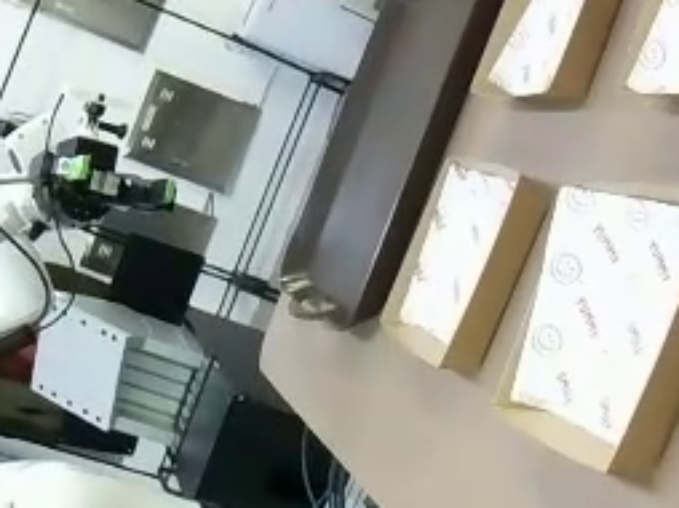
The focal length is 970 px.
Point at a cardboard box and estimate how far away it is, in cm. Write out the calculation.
Location: (634, 274)
Edge pixels: (576, 458), (655, 197)
Span in the image = sqrt((655 - 576)^2 + (458 - 197)^2) = 273 px
Physical span: about 14.5 cm
Depth = focal length * physical span / span in the image = 970 * 14.5 / 273 = 51.5 cm
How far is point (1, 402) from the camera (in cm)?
388.7
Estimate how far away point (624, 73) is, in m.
0.601
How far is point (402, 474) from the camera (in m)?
0.712
